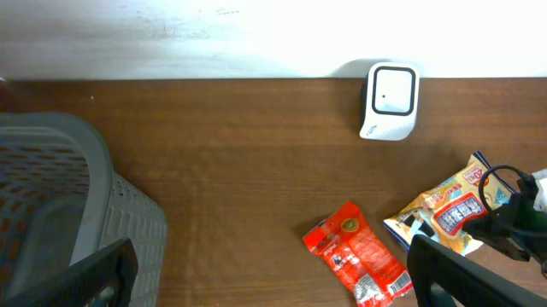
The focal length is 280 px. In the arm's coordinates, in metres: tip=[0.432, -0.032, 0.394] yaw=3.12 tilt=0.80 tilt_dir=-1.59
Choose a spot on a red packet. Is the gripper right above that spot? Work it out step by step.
Red packet: pixel (343, 241)
Where the gripper would land: (273, 254)
Error right in the image ≈ 0.114 m
Error up in the image ≈ 0.019 m
Image right, in the arm's axes = (cos(yaw), sin(yaw)) = (cos(3.12), sin(3.12)) = (-1.000, 0.022)
Image up, in the arm's axes = (-sin(yaw), cos(yaw)) = (-0.022, -1.000)
Move = error right × image right + error up × image up = 0.114 × (-1.000, 0.022) + 0.019 × (-0.022, -1.000) = (-0.114, -0.016) m
Goal = tip + move = (0.432, -0.032) + (-0.114, -0.016) = (0.318, -0.048) m
Length of the move = √((-0.114)² + (-0.016)²) = 0.115 m
Lined up (within 0.02 m)? 0.115 ≥ 0.02, so no
